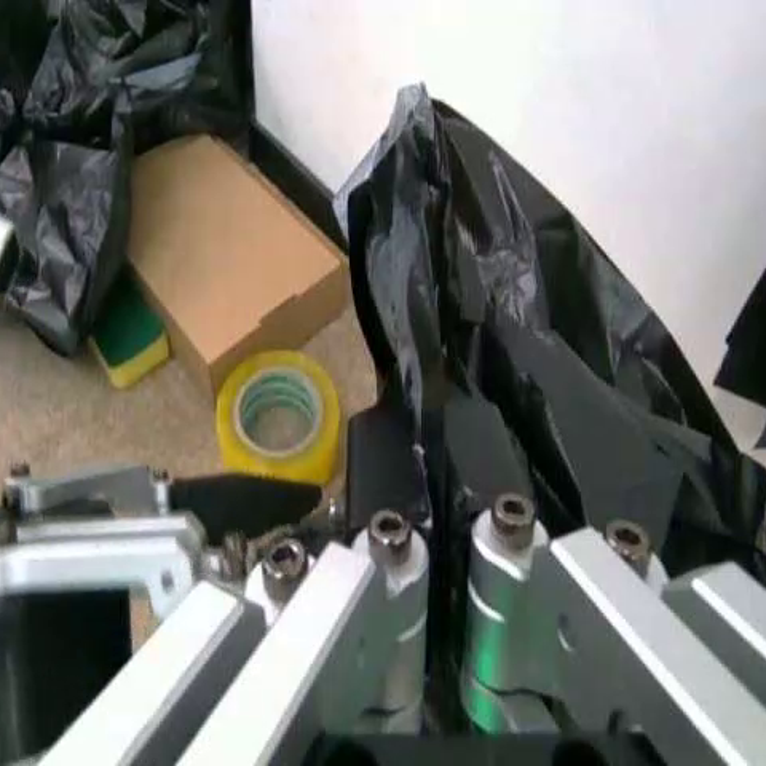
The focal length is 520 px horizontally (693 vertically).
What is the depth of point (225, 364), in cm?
51.5
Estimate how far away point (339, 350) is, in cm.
61.4
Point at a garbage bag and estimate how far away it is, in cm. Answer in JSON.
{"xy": [489, 299], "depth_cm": 14.3}
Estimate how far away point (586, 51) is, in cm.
37.5
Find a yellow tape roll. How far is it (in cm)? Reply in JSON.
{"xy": [273, 379], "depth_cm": 53.0}
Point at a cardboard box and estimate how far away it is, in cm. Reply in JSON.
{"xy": [241, 278], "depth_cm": 56.1}
